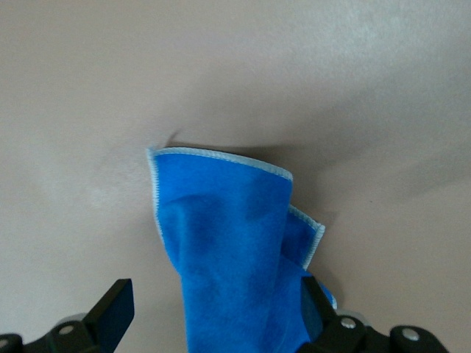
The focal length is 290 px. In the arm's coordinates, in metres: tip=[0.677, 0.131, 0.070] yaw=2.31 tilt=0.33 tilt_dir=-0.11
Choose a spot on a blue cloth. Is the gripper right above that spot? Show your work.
Blue cloth: at (241, 246)
Spot straight below the gripper: (234, 245)
Offset right in the picture ≈ 0.004 m
Offset up in the picture ≈ 0.000 m
Picture right, in the arm's axes = (cos(yaw), sin(yaw)) = (cos(2.31), sin(2.31)) = (-0.674, 0.739)
Picture up, in the arm's axes = (-sin(yaw), cos(yaw)) = (-0.739, -0.674)
Move = offset right × picture right + offset up × picture up = 0.004 × (-0.674, 0.739) + 0.000 × (-0.739, -0.674) = (-0.003, 0.003) m
New position = tip + move = (0.677, 0.131) + (-0.003, 0.003) = (0.674, 0.134) m
Distance to move = √((-0.003)² + 0.003²) = 0.004 m
Lined up (within 0.02 m)? 0.004 < 0.02, so yes
